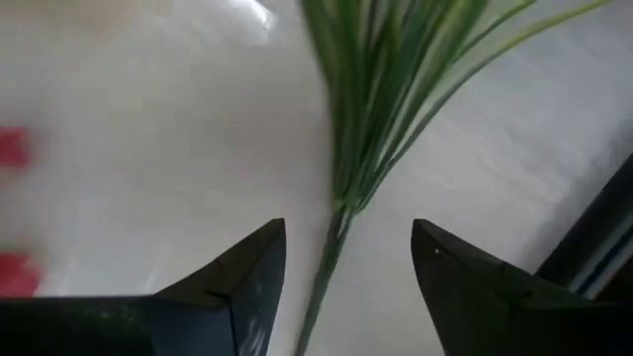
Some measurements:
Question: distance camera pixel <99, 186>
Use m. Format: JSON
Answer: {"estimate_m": 0.122}

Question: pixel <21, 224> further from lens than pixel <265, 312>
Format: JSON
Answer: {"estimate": true}

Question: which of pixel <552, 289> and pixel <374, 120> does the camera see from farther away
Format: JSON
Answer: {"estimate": "pixel <374, 120>"}

